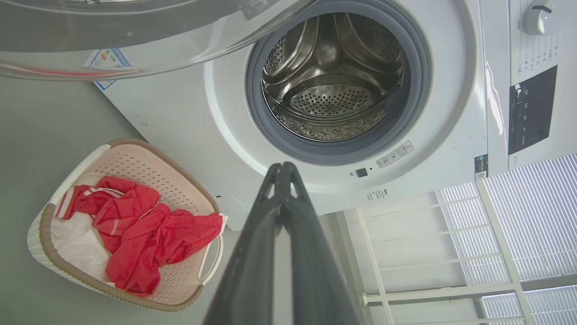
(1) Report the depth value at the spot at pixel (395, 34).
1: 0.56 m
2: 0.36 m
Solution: 2
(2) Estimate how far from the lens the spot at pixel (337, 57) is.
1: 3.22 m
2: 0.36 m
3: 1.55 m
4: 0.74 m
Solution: 4
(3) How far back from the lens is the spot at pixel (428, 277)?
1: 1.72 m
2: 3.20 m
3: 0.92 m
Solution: 1
